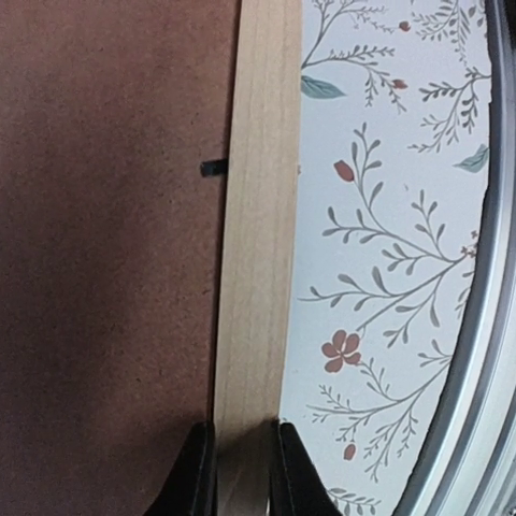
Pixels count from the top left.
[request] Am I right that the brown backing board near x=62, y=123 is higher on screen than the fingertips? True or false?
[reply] true
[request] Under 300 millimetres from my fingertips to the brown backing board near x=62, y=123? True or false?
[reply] true
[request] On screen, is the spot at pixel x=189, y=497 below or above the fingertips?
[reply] below
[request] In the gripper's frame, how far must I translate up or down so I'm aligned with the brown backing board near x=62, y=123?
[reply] 80 millimetres up
